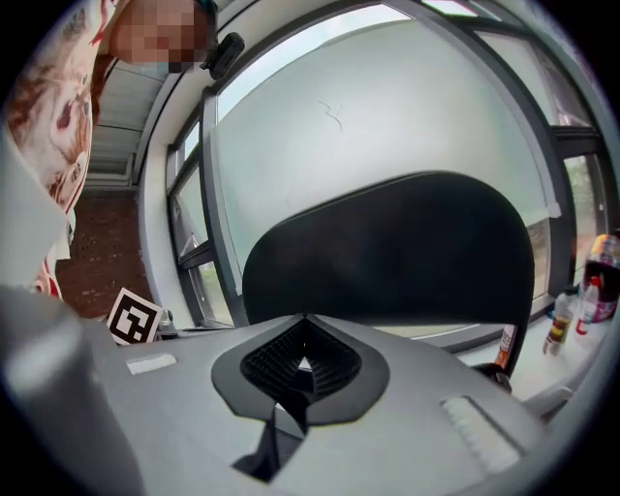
farther one between the spot at 434,211 and the spot at 202,162:
the spot at 202,162
the spot at 284,249 camera depth:
20.0cm
depth gap the spot at 272,268 vs the spot at 321,311:
2.9cm
